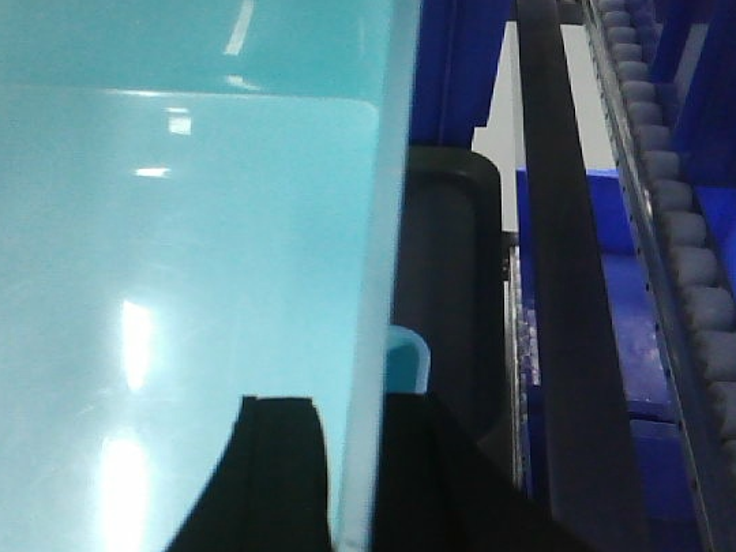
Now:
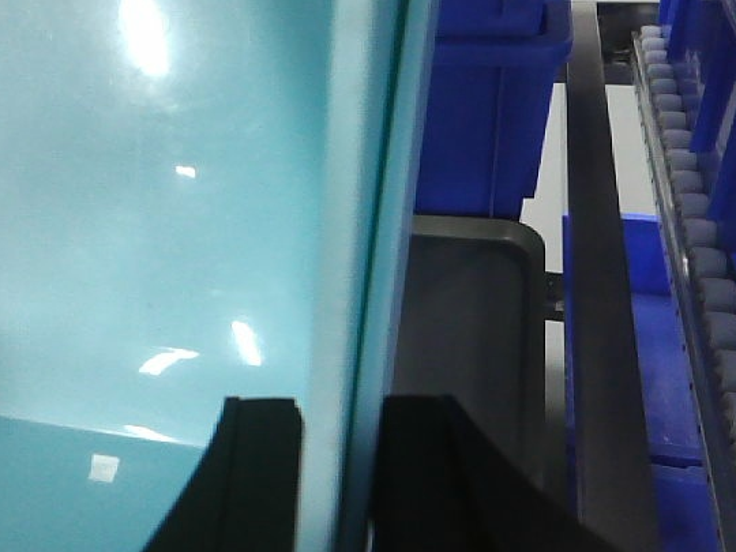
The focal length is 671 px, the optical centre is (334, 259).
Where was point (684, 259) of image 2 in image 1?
[646, 194]
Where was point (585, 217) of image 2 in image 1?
[543, 147]
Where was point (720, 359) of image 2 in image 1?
[689, 296]
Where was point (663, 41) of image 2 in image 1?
out of view
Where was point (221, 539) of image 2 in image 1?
on the gripper
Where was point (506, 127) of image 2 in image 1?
[459, 39]
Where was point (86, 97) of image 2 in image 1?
out of view
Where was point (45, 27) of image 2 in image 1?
out of view
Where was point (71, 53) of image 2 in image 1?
out of view
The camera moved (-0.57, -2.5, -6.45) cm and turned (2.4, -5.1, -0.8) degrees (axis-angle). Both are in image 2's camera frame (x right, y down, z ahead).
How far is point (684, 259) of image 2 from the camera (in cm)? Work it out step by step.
Same point in image 1: (646, 194)
Lens distortion: small
Corrected for the turn = (646, 194) rotated by (-2.4, 5.1, 0.8) degrees = (722, 225)
Parallax in x = 722 − 684 = 38 px
Pixels from centre = 722 − 334 = 388 px
Depth = (focal length × move right − pixels from centre × move ahead) / parallax = (671 × (-0.57) − 388 × (-6.45)) / 38 = (-382.47 − (-2502.6)) / 38 = 2120.13 / 38 = 55.8 cm
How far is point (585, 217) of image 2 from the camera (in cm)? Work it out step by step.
Same point in image 1: (543, 147)
Lens distortion: small
Corrected for the turn = (543, 147) rotated by (-2.4, 5.1, 0.8) degrees = (610, 176)
Parallax in y = 176 − 217 = -41 px
Pixels from centre = 176 − 259 = -83 px
Depth = (focal length × move down − pixels from centre × move ahead) / parallax = (671 × (-2.5) − (-83) × (-6.45)) / (-41) = (-1677.5 − 535.35) / (-41) = -2212.85 / (-41) = 54.0 cm
